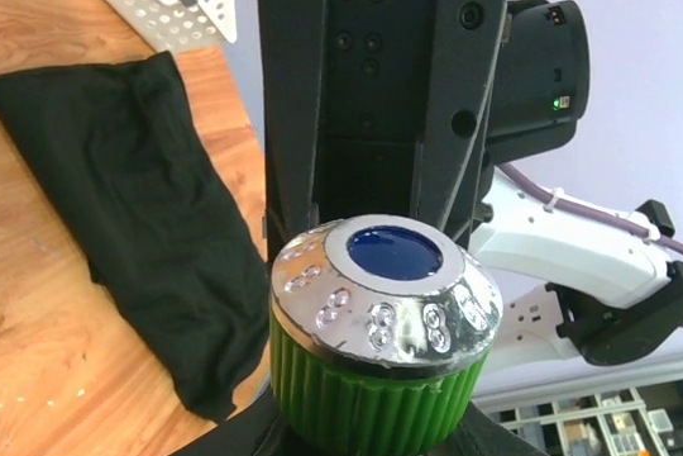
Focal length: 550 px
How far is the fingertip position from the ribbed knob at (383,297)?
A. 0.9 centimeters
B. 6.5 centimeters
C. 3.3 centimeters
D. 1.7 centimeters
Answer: B
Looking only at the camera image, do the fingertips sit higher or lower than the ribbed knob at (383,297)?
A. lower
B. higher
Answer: A
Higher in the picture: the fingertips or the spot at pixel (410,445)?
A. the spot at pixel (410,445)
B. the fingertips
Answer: B
